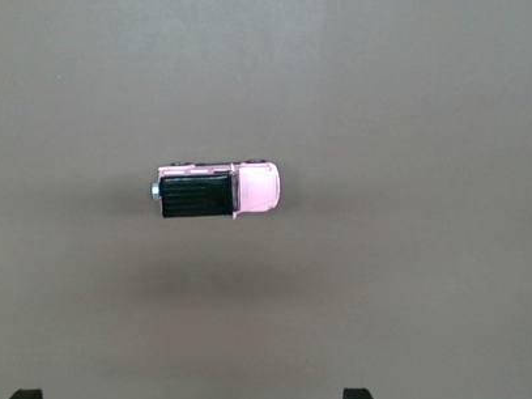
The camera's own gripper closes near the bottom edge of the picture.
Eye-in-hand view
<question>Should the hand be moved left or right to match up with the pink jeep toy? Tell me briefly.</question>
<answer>The pink jeep toy lies to the gripper's left.</answer>
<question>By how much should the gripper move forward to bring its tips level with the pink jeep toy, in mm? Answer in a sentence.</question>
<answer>The remaining forward travel before the fingers are even with the pink jeep toy is 347 millimetres.</answer>
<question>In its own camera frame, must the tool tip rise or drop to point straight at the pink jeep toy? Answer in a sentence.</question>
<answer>To be aimed dead at the pink jeep toy, I should move in my camera view up.</answer>
